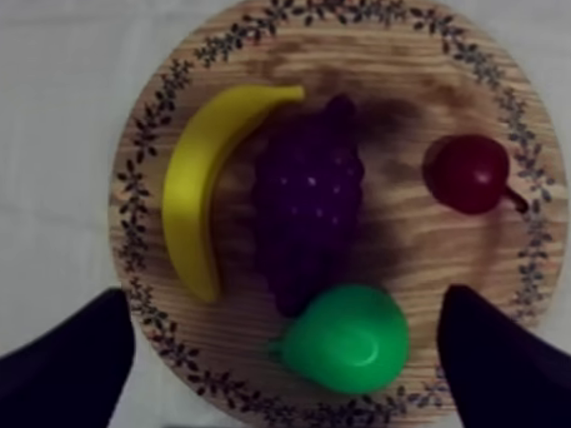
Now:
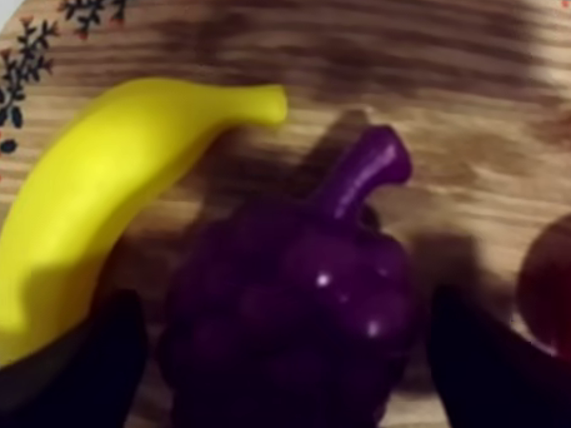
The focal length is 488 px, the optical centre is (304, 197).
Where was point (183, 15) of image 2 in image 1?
[255, 57]
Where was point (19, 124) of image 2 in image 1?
[172, 109]
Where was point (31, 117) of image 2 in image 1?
[180, 105]
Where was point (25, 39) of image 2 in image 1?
[175, 68]
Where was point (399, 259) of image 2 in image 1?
[350, 138]
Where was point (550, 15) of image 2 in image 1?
[423, 42]
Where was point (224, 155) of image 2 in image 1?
[277, 119]
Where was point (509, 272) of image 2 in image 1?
[416, 165]
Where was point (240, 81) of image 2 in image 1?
[283, 86]
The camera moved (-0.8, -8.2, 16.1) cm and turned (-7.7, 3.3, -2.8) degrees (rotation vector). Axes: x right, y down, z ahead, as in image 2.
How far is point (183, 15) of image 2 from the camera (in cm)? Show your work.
Match in image 1: (255, 57)
Lens distortion: too large to triangulate
Estimated depth ≈ 13.6 cm
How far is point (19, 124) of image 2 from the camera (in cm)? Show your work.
Match in image 1: (172, 109)
Lens distortion: too large to triangulate
Estimated depth ≈ 14.1 cm
